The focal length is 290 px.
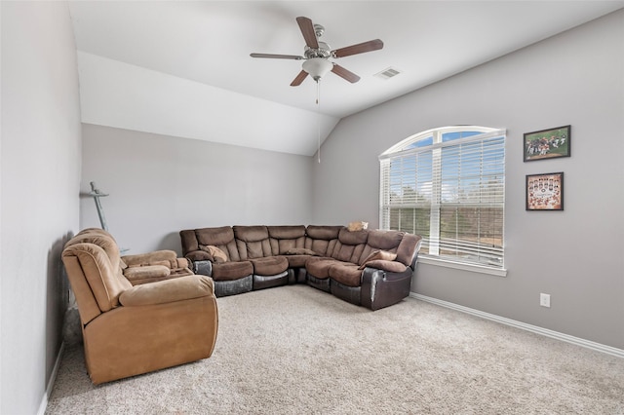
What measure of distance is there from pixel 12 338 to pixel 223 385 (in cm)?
127

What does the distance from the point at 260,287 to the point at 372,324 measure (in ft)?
6.65

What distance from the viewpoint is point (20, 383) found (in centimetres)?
132

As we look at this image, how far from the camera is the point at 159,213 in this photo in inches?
187

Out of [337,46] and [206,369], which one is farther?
[337,46]

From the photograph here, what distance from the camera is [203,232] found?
480 cm

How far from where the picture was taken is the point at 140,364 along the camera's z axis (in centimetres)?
212

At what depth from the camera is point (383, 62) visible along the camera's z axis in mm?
3508

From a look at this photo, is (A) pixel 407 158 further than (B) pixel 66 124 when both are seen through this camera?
Yes

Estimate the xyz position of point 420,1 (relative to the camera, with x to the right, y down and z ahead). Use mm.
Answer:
(933, -1770, 2479)

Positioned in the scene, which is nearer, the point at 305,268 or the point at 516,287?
the point at 516,287

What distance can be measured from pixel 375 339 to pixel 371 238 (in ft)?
6.58

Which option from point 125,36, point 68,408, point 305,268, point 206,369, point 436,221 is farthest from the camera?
point 305,268

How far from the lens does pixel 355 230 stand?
495 centimetres

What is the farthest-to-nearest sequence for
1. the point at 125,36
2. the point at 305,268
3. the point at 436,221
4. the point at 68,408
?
1. the point at 305,268
2. the point at 436,221
3. the point at 125,36
4. the point at 68,408

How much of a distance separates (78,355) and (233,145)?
157 inches

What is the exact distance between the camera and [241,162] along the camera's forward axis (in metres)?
5.66

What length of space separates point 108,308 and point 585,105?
447cm

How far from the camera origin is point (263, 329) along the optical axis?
301 centimetres

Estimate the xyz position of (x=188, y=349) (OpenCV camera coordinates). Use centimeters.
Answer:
(-97, 112, 227)

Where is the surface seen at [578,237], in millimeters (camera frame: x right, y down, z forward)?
(2589, 289, 2805)

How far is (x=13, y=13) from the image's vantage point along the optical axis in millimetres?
1219

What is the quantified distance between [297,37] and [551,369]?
3.78 meters
